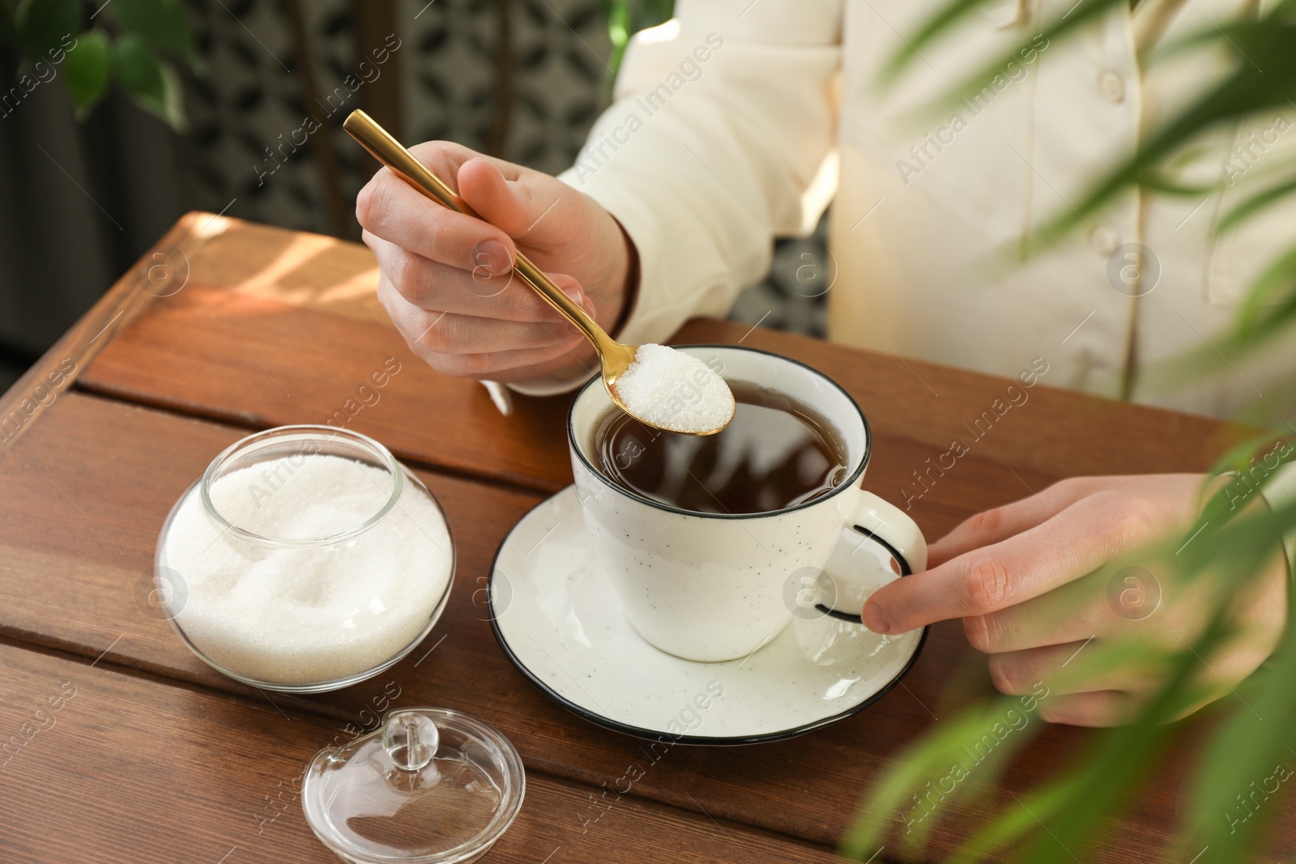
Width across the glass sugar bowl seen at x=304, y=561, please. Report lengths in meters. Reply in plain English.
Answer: Looks like 0.097 m.
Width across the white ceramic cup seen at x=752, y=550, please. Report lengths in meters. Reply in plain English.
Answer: Looks like 0.107 m.
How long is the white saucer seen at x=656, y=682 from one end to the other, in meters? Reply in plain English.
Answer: 0.136 m end to end.
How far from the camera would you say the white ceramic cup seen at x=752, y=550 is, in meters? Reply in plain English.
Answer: The white ceramic cup seen at x=752, y=550 sits about 0.474 m away.
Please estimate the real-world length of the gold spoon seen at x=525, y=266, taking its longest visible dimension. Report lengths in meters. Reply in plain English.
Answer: It measures roughly 0.172 m.
